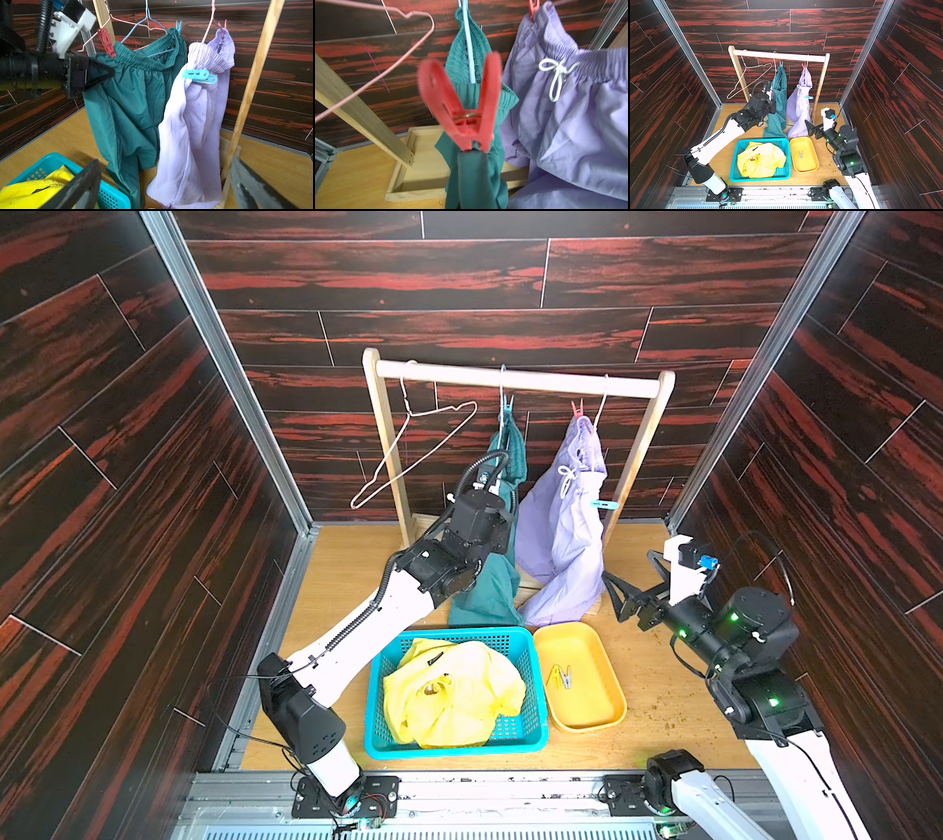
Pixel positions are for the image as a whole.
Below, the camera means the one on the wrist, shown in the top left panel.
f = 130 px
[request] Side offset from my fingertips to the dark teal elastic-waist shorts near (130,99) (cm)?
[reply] 8.2 to the left
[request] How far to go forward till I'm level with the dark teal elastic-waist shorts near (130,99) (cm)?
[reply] 22.2
